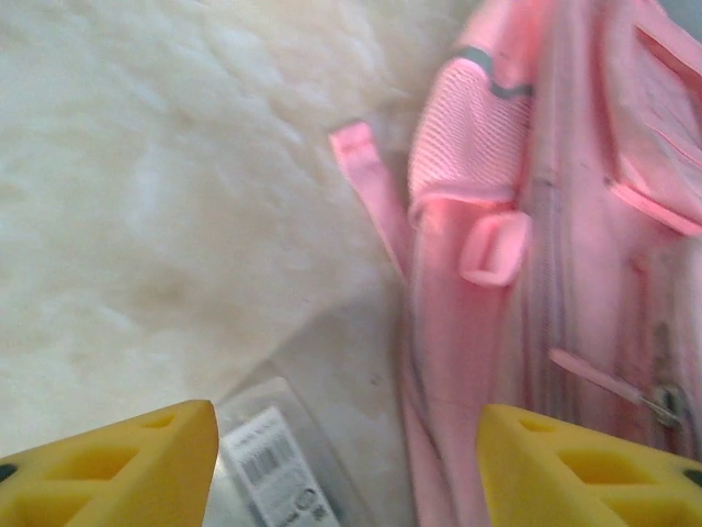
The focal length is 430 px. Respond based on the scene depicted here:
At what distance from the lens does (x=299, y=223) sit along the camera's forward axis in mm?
218

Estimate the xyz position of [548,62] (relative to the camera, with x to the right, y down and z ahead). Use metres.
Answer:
(0.109, -0.108, 0.226)

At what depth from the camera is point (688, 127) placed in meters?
0.244

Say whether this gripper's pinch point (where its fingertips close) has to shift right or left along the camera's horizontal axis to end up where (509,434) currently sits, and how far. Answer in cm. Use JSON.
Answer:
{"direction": "right", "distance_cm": 2.9}

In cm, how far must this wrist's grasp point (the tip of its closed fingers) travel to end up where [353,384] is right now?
12.1

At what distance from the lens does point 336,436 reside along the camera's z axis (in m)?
0.202

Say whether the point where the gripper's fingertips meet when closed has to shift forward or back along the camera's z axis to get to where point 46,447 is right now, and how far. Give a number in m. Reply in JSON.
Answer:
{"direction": "back", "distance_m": 0.024}

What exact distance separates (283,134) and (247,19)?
6.7 centimetres

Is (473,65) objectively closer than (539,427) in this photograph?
No

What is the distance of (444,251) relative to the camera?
215 millimetres

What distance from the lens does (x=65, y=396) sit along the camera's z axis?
0.158 m

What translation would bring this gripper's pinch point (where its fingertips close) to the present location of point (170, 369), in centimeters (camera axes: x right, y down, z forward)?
(-7.2, 0.8, 8.3)

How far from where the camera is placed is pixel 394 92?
26.8 centimetres

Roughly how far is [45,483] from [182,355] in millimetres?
122

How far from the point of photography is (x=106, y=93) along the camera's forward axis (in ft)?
0.618

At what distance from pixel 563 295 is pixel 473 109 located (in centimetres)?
10.7

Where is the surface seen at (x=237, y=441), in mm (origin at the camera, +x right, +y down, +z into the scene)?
(-41, 67, 165)

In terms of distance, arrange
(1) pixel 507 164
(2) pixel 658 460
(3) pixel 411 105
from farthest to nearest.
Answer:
(3) pixel 411 105 → (1) pixel 507 164 → (2) pixel 658 460

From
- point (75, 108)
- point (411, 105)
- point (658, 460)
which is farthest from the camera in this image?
point (411, 105)

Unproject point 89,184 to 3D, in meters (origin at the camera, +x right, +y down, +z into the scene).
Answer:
(-0.106, -0.034, 0.178)

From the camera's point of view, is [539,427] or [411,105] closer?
[539,427]

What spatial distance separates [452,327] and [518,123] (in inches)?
4.58

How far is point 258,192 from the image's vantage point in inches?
8.32

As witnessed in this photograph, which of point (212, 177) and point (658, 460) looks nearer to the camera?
point (658, 460)

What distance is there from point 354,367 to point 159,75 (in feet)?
0.551

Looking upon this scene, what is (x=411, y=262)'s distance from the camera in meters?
0.227

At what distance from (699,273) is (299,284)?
0.172 metres
